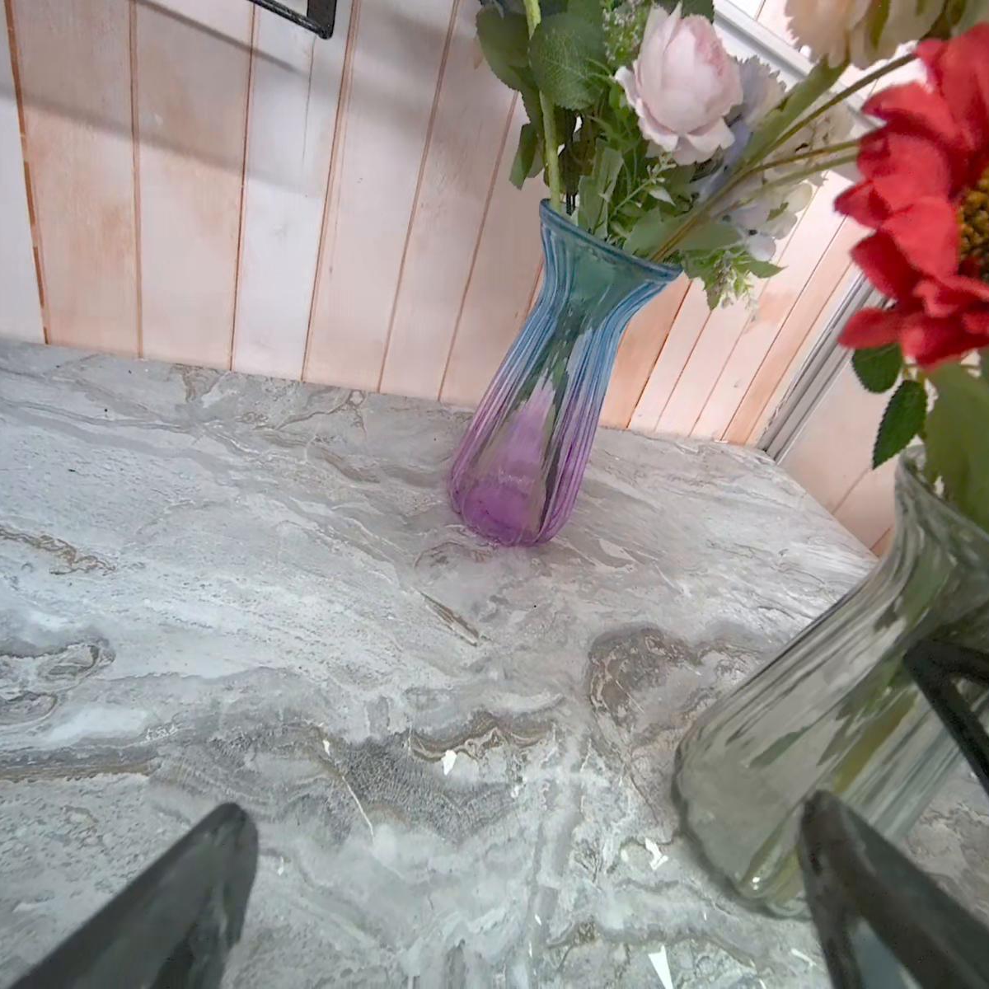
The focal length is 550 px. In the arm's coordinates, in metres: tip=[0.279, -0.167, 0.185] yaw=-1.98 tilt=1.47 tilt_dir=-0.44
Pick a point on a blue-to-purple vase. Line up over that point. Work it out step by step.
Blue-to-purple vase: at (536, 384)
Spot straight below the gripper: below the image
Gap right in the image ≈ 0.021 m
Gap up in the image ≈ 0.311 m
Image right, in the arm's axes = (cos(yaw), sin(yaw)) = (cos(-1.98), sin(-1.98)) = (-0.398, -0.917)
Image up, in the arm's axes = (-sin(yaw), cos(yaw)) = (0.917, -0.398)
Move = gap right × image right + gap up × image up = 0.021 × (-0.398, -0.917) + 0.311 × (0.917, -0.398) = (0.277, -0.143) m
New position = tip + move = (0.279, -0.167) + (0.277, -0.143) = (0.556, -0.310) m
Distance to move = √(0.277² + (-0.143)²) = 0.312 m
Already lined up (within 0.02 m)? 0.312 ≥ 0.02, so no
